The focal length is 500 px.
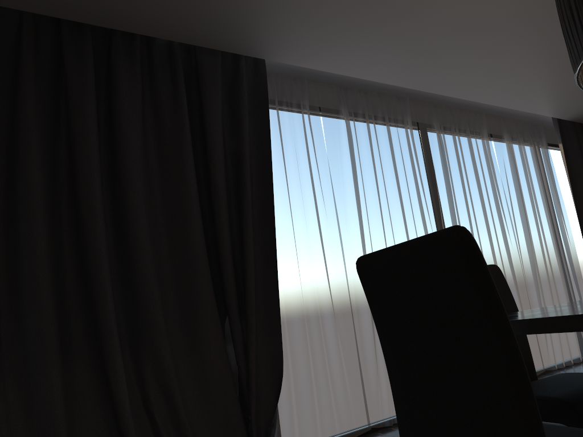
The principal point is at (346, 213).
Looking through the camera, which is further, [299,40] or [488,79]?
[488,79]

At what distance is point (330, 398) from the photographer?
337 centimetres

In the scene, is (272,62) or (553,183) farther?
(553,183)

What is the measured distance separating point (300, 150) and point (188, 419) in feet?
6.49

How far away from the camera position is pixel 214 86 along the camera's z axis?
319 cm

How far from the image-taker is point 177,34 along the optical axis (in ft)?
9.20

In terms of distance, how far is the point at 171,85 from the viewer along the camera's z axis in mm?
3056

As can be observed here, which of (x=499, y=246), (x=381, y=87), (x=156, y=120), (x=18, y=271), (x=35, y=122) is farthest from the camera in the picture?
(x=499, y=246)

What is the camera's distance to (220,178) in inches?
121

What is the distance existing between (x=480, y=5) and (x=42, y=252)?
8.89 feet

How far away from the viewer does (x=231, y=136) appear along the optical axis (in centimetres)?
328

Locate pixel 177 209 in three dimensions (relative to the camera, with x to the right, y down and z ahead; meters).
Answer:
(-0.98, -0.02, 2.90)

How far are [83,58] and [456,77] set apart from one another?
256 centimetres

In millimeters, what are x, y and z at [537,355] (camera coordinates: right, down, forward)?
(1843, 1375, 4833)

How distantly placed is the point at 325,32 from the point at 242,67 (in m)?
0.68

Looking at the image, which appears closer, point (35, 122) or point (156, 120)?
point (35, 122)

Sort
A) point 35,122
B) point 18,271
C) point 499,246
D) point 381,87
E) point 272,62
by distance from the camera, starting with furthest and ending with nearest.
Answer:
point 499,246, point 381,87, point 272,62, point 35,122, point 18,271

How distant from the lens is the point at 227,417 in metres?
2.83

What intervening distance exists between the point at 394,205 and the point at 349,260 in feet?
2.37

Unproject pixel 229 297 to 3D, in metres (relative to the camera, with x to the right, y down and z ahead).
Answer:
(-0.69, 0.50, 2.98)

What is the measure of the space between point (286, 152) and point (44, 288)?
1.87 metres

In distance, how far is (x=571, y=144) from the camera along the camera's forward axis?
18.1 ft

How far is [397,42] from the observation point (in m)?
3.24
